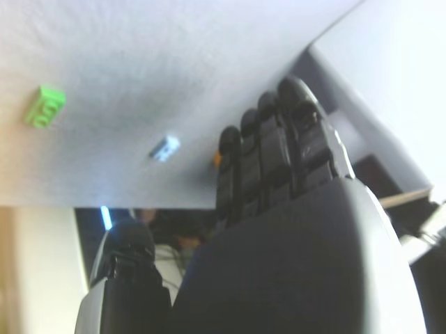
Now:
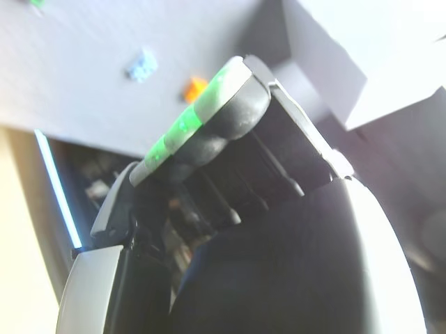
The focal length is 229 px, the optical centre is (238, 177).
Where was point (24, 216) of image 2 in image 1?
[75, 256]
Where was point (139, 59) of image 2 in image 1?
[162, 141]
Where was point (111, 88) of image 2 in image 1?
[138, 166]
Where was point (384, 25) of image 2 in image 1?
out of view
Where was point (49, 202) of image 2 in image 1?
[97, 241]
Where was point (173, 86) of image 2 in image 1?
[200, 154]
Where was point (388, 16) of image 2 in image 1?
out of view
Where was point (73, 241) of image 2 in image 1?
hidden
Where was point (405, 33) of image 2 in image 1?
out of view
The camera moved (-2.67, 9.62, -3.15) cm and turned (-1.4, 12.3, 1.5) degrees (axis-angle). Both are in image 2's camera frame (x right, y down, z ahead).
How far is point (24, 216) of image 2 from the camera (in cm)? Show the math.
Match in image 1: (75, 256)
Lens distortion: small
Corrected for the turn = (75, 256) rotated by (1.4, -12.3, -1.5) degrees = (-9, 271)
Disparity in y = 271 - 216 = 55 px
Pixels from centre = 271 - 177 = 94 px
Depth = (focal length * move down - pixels from centre * move ahead) / disparity = (229 * 9.62 - 94 * (-3.15)) / 55 = (2202.98 - (-296.1)) / 55 = 2499.08 / 55 = 45.4 cm
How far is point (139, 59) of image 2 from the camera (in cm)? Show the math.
Match in image 1: (162, 141)
Lens distortion: small
Corrected for the turn = (162, 141) rotated by (1.4, -12.3, -1.5) degrees = (101, 134)
Disparity in y = 134 - 59 = 75 px
Pixels from centre = 134 - 177 = -43 px
Depth = (focal length * move down - pixels from centre * move ahead) / disparity = (229 * 9.62 - (-43) * (-3.15)) / 75 = (2202.98 - 135.45) / 75 = 2067.53 / 75 = 27.6 cm
